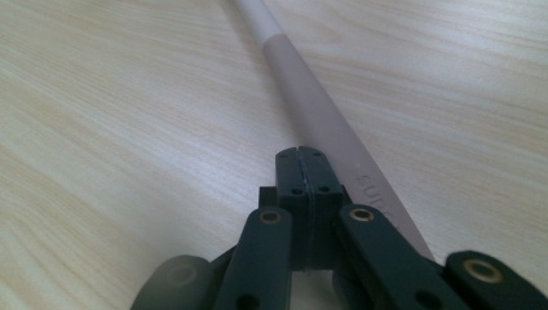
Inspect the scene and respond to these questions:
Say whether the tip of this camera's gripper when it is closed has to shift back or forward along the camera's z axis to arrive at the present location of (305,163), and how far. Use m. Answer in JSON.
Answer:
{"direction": "back", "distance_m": 0.023}

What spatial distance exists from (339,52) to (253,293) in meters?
0.13

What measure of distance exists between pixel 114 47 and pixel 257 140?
11.4cm

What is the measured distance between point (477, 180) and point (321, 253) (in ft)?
0.24

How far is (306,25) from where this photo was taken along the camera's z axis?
0.512ft

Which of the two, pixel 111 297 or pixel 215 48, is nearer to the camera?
pixel 111 297

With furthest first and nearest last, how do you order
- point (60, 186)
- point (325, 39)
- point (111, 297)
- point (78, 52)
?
point (78, 52)
point (325, 39)
point (60, 186)
point (111, 297)

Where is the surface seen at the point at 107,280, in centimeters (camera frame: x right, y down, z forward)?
(-6.3, 4.8, 10.5)

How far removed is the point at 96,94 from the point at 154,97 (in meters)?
0.04

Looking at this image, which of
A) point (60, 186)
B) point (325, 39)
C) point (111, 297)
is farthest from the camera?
point (325, 39)

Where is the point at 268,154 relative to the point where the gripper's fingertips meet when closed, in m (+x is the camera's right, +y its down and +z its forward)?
(-0.011, -0.007, 0.009)

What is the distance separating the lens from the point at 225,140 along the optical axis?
12.8cm

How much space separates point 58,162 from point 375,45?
16.6 centimetres

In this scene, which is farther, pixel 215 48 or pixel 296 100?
pixel 215 48

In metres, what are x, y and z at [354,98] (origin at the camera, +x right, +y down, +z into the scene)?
(0.038, -0.026, 0.130)

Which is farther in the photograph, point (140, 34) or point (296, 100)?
point (140, 34)

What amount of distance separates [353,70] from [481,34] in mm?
67

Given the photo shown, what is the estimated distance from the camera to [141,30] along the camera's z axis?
0.17 m

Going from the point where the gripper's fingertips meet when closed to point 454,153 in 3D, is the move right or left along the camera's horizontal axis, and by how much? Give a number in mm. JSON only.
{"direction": "right", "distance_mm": 64}

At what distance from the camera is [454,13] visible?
147 mm

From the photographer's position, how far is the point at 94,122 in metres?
0.14

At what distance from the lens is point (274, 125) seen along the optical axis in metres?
0.13

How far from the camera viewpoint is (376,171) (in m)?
0.09

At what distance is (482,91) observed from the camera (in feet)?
0.41

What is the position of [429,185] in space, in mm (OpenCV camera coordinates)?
(60, 12, 108)

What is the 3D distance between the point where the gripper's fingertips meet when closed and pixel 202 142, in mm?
46

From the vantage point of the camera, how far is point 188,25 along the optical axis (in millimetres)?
168
